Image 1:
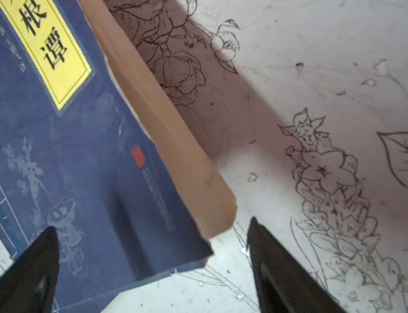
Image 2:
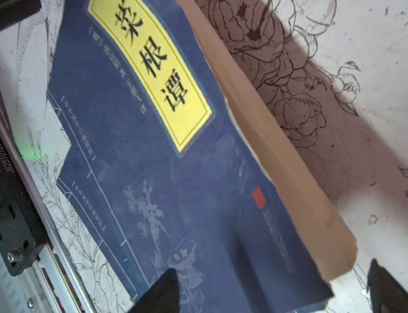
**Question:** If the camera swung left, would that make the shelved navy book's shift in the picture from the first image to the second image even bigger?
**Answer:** yes

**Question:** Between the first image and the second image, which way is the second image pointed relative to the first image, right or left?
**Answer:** left

